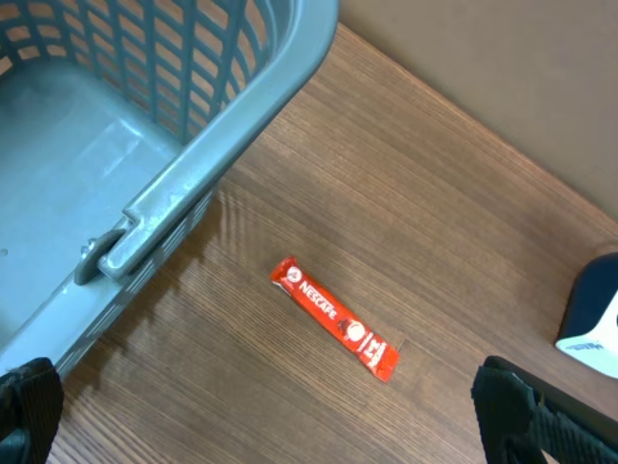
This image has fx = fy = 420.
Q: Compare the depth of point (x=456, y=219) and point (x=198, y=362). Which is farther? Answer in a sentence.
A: That would be point (x=456, y=219).
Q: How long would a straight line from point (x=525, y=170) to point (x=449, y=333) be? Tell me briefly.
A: Around 232 mm.
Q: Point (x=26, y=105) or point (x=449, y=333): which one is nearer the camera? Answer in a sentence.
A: It's point (x=26, y=105).
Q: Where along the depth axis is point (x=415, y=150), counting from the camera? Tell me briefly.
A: Approximately 508 mm.
